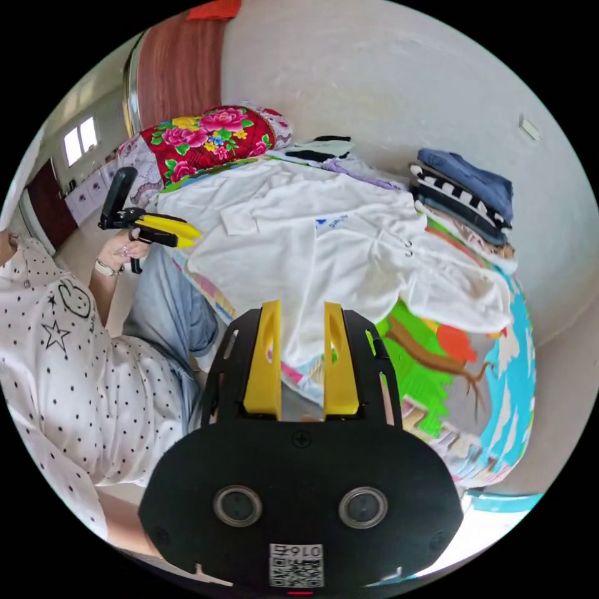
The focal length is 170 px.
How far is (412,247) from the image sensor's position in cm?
34.6

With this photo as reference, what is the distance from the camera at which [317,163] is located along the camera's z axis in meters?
0.69

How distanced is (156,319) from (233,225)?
0.39m

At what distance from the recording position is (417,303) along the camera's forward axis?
0.24 metres

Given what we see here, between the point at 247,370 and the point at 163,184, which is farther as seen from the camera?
the point at 163,184

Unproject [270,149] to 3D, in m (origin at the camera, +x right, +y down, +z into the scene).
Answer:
(-0.190, -0.953, 0.817)

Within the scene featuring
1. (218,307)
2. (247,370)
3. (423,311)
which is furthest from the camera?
(218,307)

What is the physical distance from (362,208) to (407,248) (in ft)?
0.59

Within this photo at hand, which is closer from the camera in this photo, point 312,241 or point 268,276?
point 268,276

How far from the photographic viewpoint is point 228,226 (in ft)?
1.07

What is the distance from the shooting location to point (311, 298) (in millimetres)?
265

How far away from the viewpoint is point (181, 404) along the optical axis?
336mm

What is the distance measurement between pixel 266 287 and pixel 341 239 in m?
0.19

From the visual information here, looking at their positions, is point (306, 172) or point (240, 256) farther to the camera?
point (306, 172)

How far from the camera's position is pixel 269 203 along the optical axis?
389 mm

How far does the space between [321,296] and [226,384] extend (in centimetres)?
21.7

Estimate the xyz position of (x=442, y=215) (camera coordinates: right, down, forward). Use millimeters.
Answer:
(529, -334, 480)

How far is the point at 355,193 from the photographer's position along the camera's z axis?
0.51 metres

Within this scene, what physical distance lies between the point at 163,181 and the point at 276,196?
585 mm

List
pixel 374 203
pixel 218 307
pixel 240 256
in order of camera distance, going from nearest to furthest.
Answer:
pixel 240 256 → pixel 218 307 → pixel 374 203

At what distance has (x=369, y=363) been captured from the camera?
0.241 ft

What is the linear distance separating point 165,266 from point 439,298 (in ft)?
2.47

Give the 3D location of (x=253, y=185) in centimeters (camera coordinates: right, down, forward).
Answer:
(-16.4, -40.3, 50.1)
